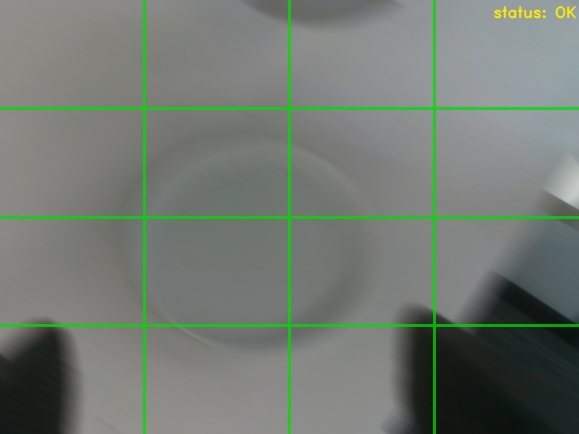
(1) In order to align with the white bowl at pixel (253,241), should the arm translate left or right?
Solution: Right
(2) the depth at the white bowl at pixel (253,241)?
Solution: 44.3 cm
